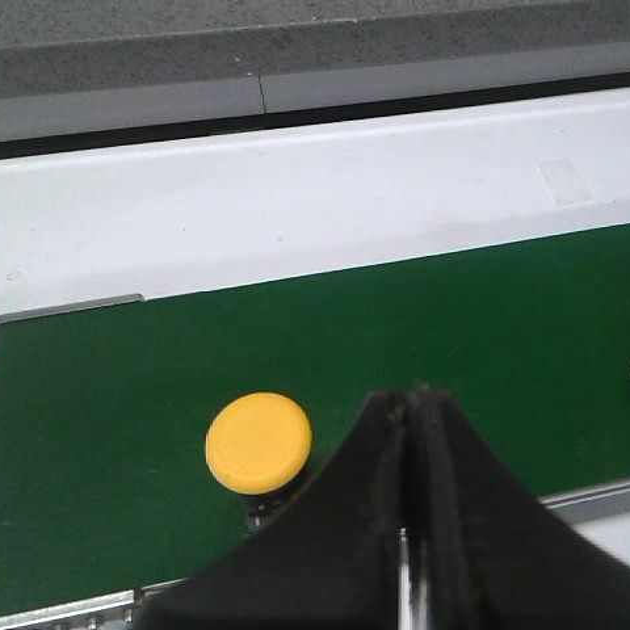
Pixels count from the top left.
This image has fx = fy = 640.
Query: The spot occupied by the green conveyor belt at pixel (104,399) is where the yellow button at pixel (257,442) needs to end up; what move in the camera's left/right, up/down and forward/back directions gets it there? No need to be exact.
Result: 0.09 metres to the left, 0.00 metres up, 0.08 metres forward
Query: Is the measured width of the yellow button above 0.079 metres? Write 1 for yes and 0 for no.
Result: 0
